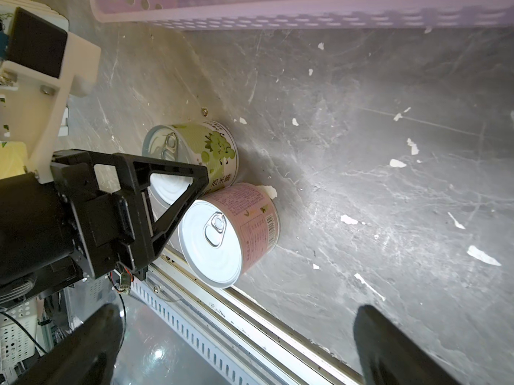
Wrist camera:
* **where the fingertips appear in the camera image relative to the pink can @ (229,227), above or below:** below
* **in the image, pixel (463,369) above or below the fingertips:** below
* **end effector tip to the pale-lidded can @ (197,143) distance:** 6 inches
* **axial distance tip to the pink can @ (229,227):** 4 inches
